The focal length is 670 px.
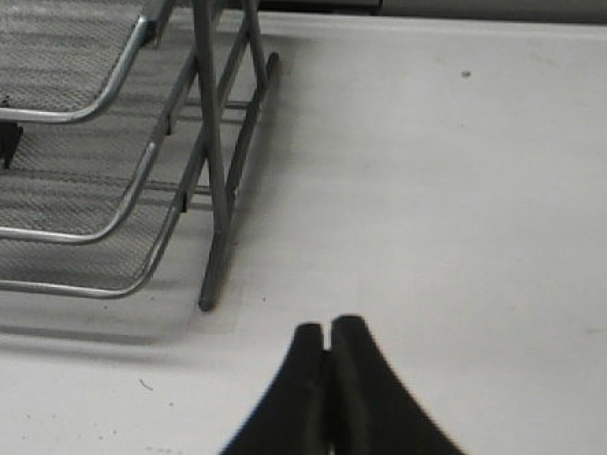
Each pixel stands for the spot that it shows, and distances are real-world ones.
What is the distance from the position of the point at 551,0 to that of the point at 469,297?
0.349 m

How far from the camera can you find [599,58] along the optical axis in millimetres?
607

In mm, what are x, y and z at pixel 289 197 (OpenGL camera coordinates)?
(-11, 23, -503)

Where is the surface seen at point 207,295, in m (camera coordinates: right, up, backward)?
(-0.061, -0.043, -0.434)

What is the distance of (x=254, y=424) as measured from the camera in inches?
3.23

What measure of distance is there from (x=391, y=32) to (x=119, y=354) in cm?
40.2

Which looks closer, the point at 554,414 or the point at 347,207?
the point at 554,414

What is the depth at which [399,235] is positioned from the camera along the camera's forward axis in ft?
1.558

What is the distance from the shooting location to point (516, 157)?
20.65 inches

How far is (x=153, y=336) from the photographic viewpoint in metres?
0.426

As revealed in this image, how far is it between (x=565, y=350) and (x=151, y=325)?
0.835 ft

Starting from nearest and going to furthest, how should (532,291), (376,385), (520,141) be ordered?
(376,385) < (532,291) < (520,141)

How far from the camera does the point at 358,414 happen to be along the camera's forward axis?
83mm

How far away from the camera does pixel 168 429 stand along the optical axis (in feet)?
1.268

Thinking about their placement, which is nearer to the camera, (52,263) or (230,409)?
(230,409)

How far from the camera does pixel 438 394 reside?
0.394 metres

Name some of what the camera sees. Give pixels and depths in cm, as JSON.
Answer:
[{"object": "rack", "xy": [125, 55], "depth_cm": 31.6}]

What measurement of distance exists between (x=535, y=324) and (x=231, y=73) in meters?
0.270
